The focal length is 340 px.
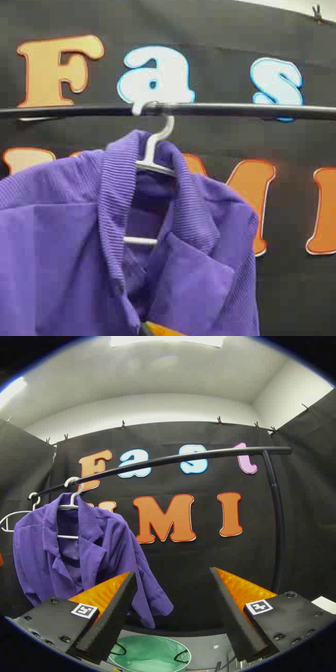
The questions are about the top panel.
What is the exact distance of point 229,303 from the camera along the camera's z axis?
0.394 metres

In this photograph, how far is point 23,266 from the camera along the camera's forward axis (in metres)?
0.276

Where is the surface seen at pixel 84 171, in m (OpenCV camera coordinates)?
(-0.087, 0.004, 0.341)

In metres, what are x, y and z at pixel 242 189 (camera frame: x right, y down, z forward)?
(0.214, 0.065, 0.917)

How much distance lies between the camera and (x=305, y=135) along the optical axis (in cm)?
96.9

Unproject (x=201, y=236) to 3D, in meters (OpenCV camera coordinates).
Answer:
(0.042, 0.089, 0.378)

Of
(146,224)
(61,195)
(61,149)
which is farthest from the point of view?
(61,149)

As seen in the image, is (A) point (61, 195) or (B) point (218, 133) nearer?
(A) point (61, 195)

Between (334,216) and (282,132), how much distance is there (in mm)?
333

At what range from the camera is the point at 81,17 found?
0.974m

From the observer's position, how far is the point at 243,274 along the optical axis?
1.327 feet

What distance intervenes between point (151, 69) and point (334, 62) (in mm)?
663

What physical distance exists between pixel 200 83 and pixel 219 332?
781mm

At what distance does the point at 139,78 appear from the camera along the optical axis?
94.5 cm

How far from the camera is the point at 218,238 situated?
39.8cm

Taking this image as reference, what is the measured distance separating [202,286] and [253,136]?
2.258ft

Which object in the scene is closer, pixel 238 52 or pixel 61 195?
pixel 61 195

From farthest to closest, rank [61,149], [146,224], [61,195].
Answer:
1. [61,149]
2. [146,224]
3. [61,195]

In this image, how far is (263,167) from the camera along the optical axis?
93.4cm

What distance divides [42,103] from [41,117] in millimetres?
523

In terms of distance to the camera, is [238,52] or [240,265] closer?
[240,265]

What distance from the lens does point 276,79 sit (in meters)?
0.990

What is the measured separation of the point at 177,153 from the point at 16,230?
20.9 centimetres
